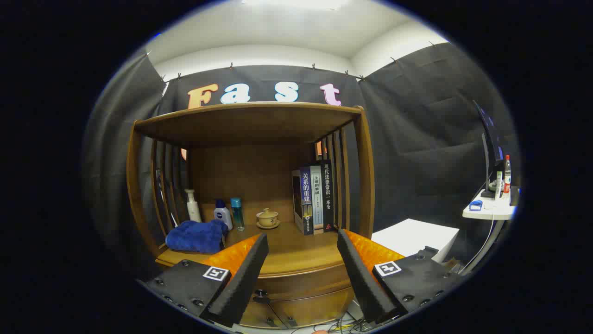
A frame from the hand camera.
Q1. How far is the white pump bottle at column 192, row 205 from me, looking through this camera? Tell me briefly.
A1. 16.8 inches from the camera.

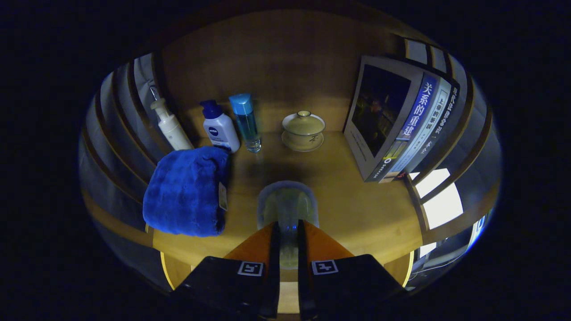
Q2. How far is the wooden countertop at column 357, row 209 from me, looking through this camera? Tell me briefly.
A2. 8.5 inches from the camera.

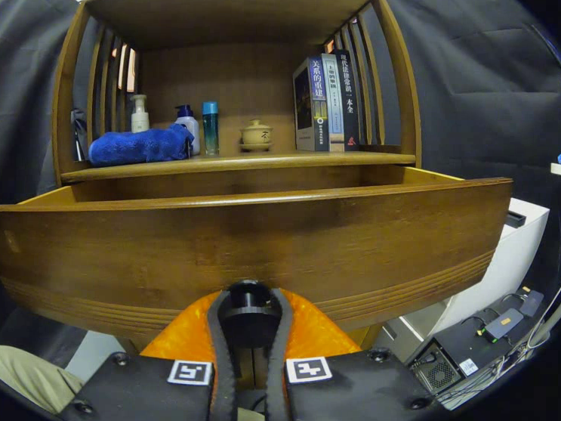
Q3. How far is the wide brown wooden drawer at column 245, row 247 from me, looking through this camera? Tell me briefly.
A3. 5.6 inches from the camera.

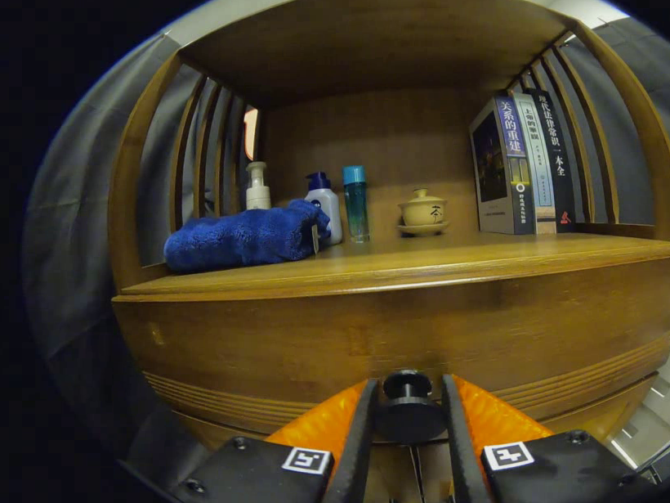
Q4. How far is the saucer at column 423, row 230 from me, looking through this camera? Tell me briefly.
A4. 15.8 inches from the camera.

